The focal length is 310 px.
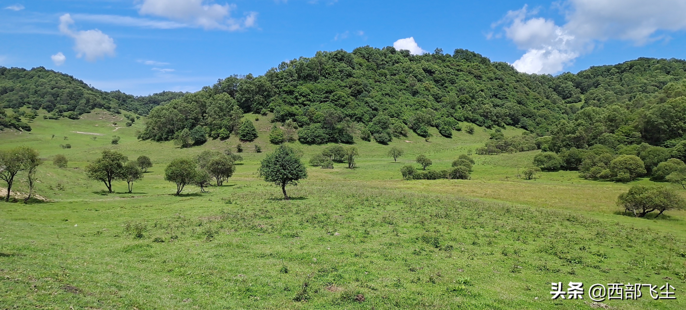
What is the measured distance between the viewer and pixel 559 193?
180ft

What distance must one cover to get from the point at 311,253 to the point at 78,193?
146 ft

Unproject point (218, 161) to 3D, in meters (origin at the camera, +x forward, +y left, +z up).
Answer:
(64.44, 26.16, -1.36)

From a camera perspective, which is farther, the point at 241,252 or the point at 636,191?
the point at 636,191

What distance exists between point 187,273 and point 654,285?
25220 mm

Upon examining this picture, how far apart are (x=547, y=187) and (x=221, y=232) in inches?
2436

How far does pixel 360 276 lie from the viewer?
1667 centimetres

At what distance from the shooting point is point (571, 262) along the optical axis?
20453 millimetres

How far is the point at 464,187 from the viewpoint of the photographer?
62.8 meters

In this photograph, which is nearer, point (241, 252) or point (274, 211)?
point (241, 252)

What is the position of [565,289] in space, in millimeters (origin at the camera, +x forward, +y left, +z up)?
(15961, -11525, -6958)

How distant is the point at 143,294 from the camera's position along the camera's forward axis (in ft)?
40.8

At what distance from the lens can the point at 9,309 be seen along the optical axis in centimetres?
880

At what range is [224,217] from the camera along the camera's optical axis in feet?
105

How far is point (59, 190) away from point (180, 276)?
43073mm

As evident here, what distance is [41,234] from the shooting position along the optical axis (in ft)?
71.2

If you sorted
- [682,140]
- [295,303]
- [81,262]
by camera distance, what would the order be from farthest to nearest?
[682,140], [81,262], [295,303]

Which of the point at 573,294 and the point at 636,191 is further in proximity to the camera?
the point at 636,191

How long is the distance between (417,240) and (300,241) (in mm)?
9294

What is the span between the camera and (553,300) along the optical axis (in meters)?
14.5

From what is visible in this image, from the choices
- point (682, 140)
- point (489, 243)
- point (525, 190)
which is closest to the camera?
point (489, 243)

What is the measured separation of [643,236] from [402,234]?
74.7 ft

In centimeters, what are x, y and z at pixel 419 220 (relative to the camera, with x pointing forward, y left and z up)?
(3186, -794, -679)
